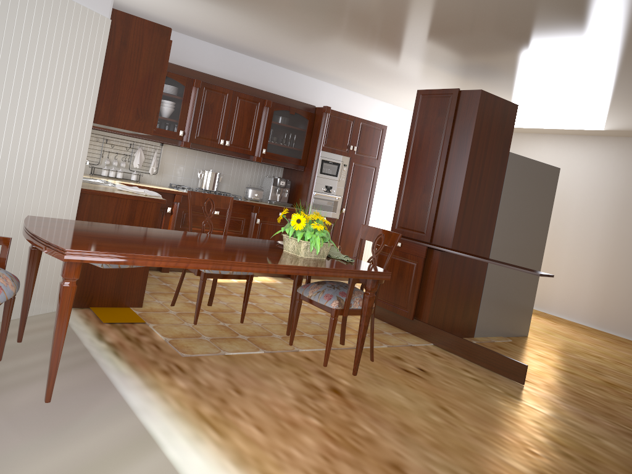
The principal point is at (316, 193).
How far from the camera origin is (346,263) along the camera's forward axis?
278 centimetres

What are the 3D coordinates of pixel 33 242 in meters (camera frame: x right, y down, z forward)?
(-1.04, 0.18, 2.00)

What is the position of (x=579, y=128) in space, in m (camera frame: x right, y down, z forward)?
(3.33, -0.83, 6.90)

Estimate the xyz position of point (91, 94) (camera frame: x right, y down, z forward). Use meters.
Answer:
(-1.46, -0.64, 3.53)

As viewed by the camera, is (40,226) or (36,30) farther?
(36,30)

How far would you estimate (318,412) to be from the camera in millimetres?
2764

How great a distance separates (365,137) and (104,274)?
3821mm

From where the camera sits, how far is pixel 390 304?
4913 mm

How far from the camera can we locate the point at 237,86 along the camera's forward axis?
19.0 feet

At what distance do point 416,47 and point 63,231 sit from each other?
3444 mm

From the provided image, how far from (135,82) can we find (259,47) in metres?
2.24

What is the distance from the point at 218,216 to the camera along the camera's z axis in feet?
18.7

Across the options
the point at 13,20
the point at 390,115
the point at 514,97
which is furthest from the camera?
the point at 390,115

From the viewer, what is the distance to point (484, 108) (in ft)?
15.5

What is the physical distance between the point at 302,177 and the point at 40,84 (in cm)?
360

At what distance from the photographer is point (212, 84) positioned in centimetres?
558

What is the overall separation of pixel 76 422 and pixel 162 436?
35 cm

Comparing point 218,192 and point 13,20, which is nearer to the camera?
point 13,20

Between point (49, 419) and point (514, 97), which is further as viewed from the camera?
point (514, 97)

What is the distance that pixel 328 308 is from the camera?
2.89 meters

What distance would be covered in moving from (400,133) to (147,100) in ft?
15.5

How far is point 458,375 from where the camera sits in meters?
3.83

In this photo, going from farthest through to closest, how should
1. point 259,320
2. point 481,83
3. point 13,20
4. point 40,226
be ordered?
point 481,83 > point 259,320 > point 13,20 > point 40,226
